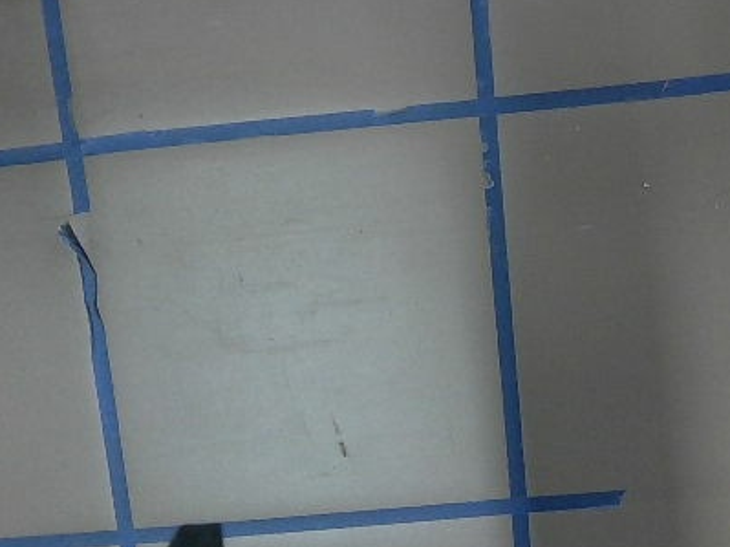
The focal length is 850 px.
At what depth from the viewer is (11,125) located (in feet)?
1.645

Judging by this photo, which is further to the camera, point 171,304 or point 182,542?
point 171,304

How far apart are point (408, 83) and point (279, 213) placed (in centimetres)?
10.7

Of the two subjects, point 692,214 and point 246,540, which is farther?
point 246,540

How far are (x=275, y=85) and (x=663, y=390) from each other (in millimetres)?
290

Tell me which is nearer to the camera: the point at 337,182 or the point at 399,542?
the point at 337,182

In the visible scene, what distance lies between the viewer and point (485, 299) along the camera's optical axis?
49.6cm

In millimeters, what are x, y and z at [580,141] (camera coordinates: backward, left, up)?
(-476, -123, 75)

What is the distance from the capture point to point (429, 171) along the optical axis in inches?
19.14

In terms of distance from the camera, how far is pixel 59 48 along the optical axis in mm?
491

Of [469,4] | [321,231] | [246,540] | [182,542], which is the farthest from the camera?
[246,540]

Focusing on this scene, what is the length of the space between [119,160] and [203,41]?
8.5 cm

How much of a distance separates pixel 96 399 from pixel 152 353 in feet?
0.150

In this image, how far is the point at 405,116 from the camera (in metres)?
0.482

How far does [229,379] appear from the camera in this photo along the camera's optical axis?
0.518m

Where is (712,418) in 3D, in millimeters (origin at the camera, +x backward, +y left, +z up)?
(-497, -207, -86)

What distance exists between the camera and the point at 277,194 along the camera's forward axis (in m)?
0.496

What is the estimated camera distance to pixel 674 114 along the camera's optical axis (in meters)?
0.468

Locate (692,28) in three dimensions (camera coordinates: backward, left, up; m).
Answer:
(-0.459, -0.183, 0.137)

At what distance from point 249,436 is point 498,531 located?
0.533 feet

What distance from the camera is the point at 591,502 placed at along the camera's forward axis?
1.681ft

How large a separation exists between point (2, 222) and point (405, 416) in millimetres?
265

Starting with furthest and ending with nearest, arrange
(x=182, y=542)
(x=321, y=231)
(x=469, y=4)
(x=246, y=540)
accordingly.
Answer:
(x=246, y=540) > (x=321, y=231) > (x=469, y=4) > (x=182, y=542)
